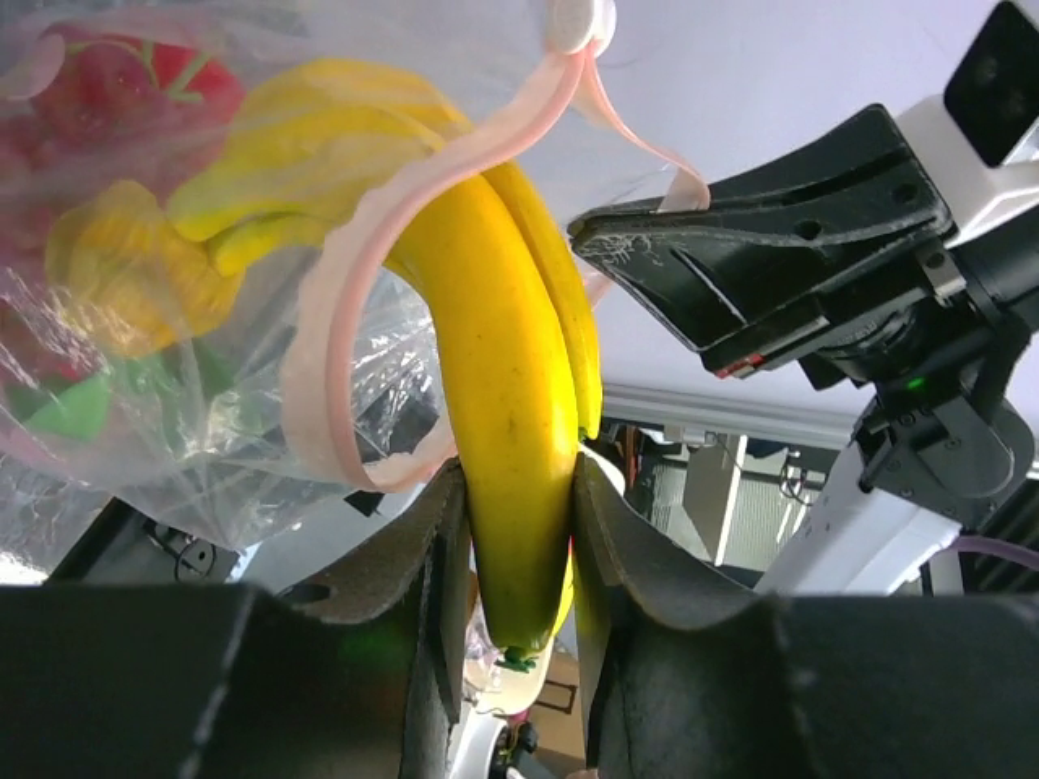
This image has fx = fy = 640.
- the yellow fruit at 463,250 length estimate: 9 centimeters.
